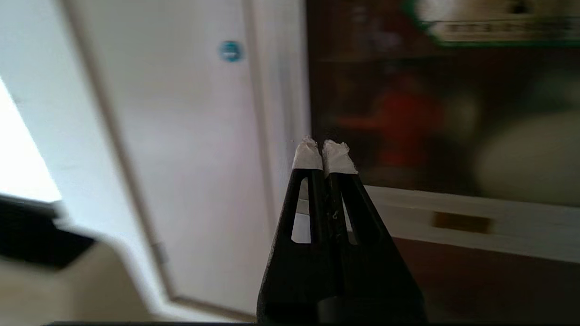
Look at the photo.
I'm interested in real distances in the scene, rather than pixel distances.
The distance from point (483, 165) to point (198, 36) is 68.9 cm.
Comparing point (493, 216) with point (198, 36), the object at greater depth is point (198, 36).
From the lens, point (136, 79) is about 87.7 cm away.
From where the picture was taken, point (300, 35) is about 47.7 cm away.
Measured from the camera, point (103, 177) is 107.5 cm away.
